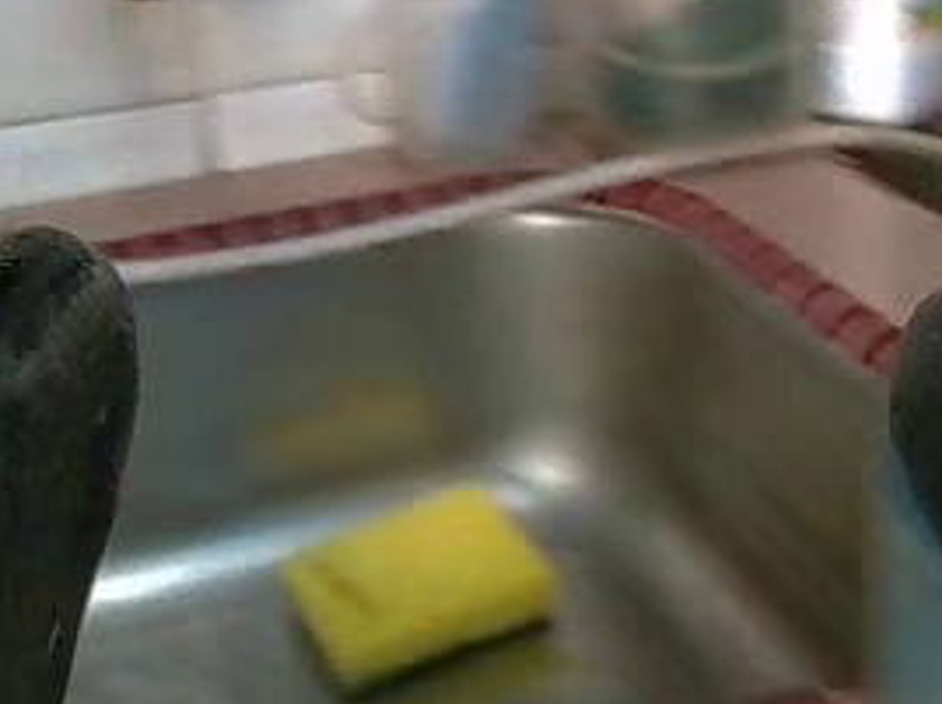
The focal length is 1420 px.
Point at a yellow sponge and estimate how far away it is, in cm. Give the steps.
Position in the image: (418, 579)
Endpoints: (302, 636), (533, 543)
Apparent span = sqrt((533 - 302)^2 + (636 - 543)^2) = 249 px
Actual span: about 9.9 cm
Distance = focal length * actual span / apparent span = 1420 * 9.9 / 249 = 56.5 cm
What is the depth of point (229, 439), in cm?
58.5
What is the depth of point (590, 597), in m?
0.572
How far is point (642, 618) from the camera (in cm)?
55.6
